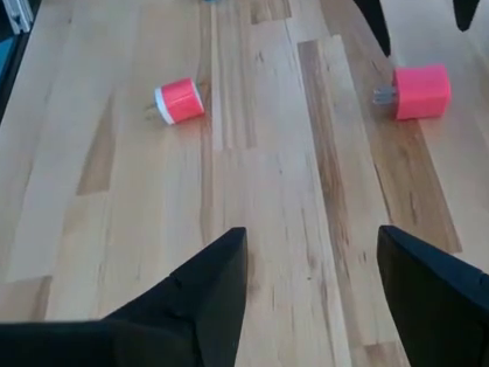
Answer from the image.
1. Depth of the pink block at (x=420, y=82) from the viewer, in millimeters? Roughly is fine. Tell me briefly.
Close to 292 millimeters.
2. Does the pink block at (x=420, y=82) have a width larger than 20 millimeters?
yes
